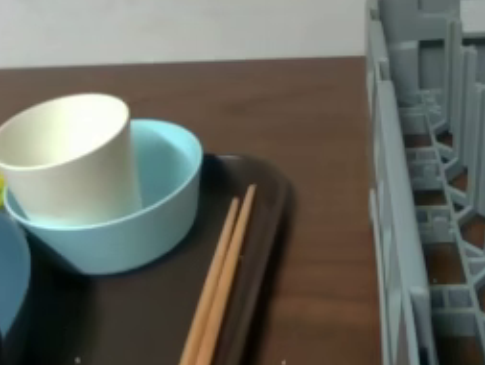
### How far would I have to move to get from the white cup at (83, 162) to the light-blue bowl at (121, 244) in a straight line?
Straight line: 5.5 centimetres.

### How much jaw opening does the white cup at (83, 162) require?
Close to 6.7 centimetres.

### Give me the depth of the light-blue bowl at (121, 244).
About 34.7 centimetres from the camera.

